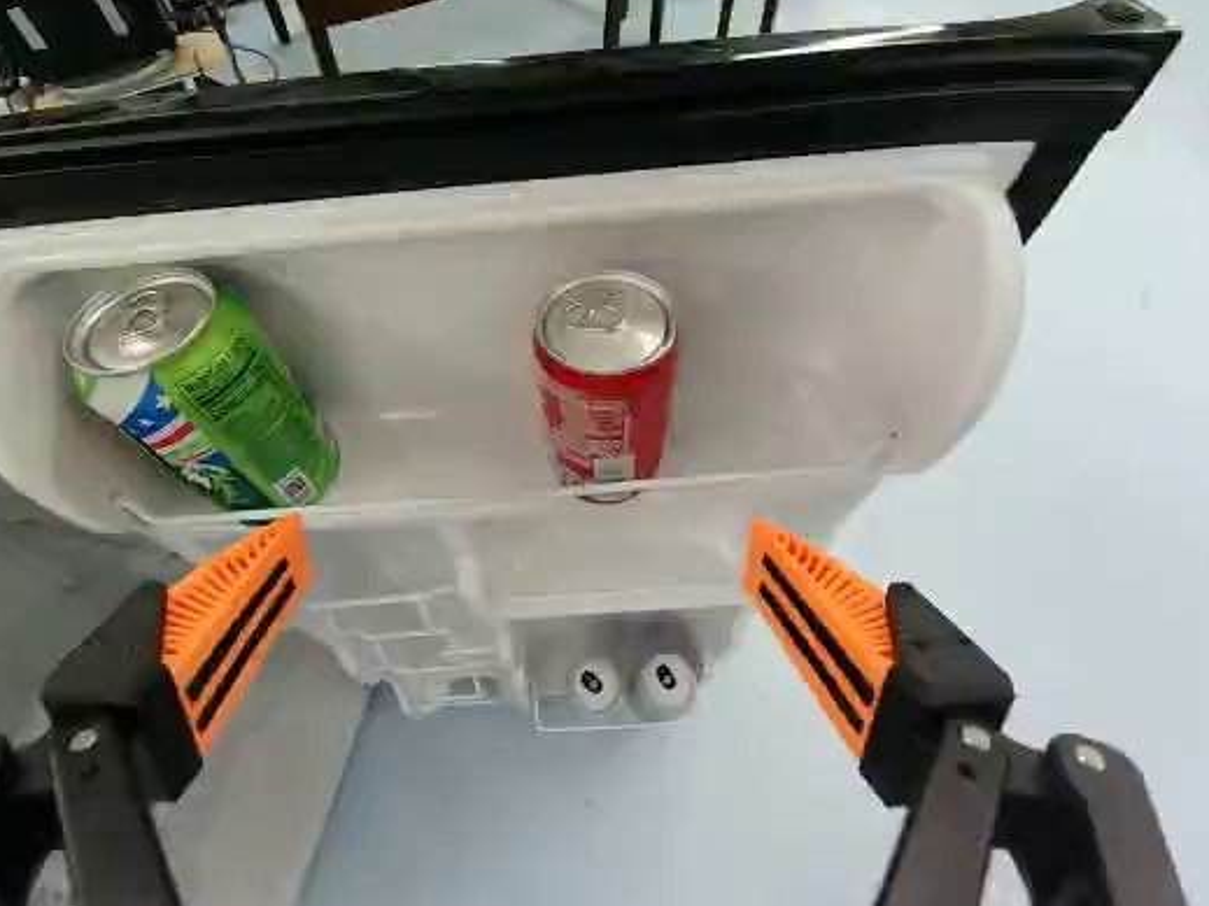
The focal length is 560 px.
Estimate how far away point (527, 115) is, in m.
0.178
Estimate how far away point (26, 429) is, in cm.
21.1
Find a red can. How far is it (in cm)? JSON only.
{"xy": [606, 385], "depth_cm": 19.9}
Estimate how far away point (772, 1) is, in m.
1.678
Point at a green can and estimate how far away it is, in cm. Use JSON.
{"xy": [201, 399], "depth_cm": 20.1}
